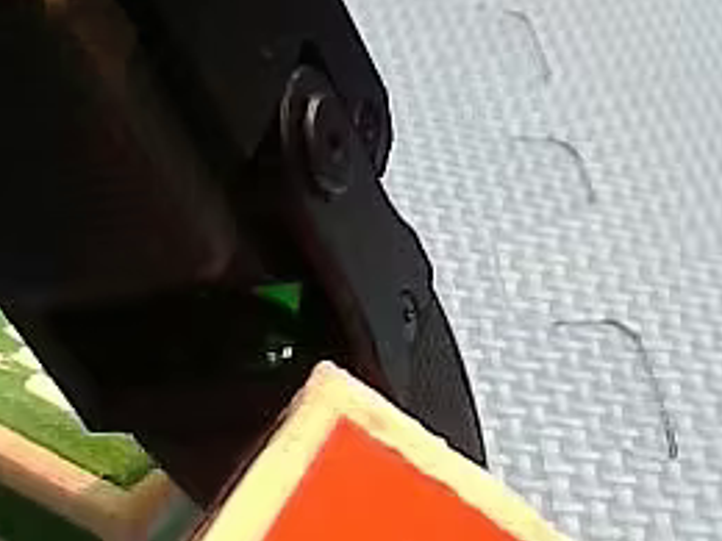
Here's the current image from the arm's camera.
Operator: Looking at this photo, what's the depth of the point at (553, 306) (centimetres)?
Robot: 26.2 centimetres
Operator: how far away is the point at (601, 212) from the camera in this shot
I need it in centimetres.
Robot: 29.2 centimetres
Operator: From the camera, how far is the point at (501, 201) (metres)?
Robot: 0.287 metres
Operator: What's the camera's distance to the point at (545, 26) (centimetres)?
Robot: 35.7 centimetres
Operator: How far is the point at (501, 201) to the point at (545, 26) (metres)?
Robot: 0.080 metres
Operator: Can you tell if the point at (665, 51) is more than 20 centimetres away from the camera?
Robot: Yes
